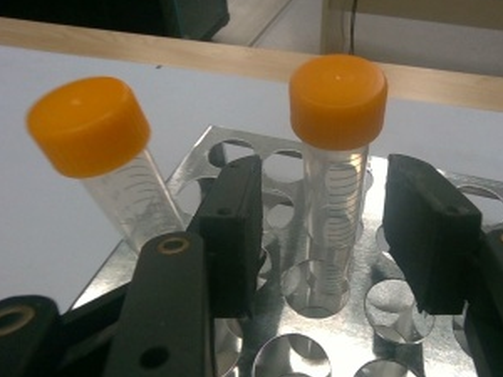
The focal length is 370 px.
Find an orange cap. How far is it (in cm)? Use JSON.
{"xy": [88, 123], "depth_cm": 6.8}
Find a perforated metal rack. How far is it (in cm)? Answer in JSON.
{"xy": [336, 335], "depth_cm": 8.7}
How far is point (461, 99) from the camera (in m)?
0.342
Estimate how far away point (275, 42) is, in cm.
195.6
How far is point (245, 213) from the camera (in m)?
0.077
